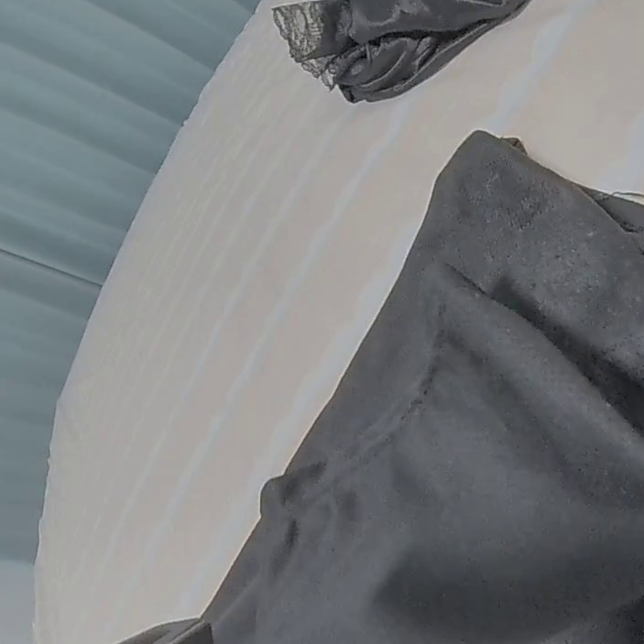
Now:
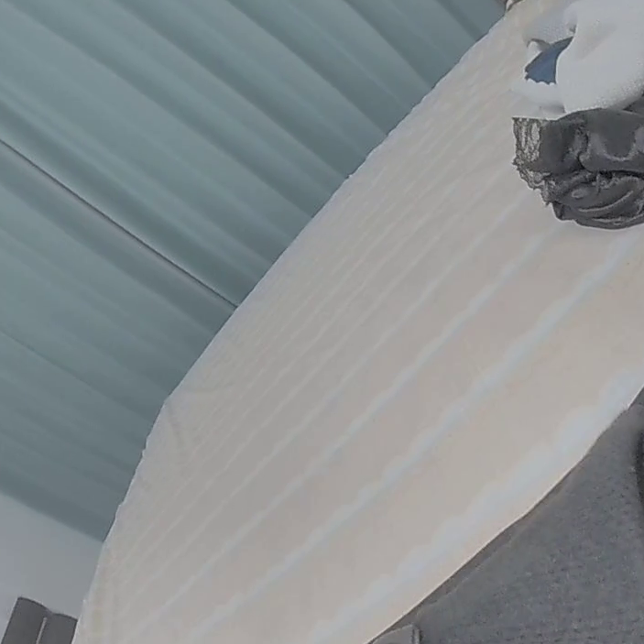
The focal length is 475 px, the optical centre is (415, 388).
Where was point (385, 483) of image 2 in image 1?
[227, 407]
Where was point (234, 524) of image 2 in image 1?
[125, 496]
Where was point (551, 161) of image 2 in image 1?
[326, 45]
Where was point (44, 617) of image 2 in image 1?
out of view
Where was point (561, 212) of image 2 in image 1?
[350, 95]
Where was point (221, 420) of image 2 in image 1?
[103, 402]
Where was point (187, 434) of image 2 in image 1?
[80, 427]
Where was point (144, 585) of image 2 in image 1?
[72, 586]
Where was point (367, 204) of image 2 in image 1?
[201, 146]
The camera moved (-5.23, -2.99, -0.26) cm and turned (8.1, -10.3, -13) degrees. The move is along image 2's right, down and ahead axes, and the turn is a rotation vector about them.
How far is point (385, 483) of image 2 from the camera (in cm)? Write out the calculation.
Match in image 1: (227, 407)
Lens distortion: too large to triangulate
Depth: about 31.5 cm
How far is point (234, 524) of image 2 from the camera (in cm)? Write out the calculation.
Match in image 1: (125, 496)
Lens distortion: too large to triangulate
Depth: about 48.5 cm
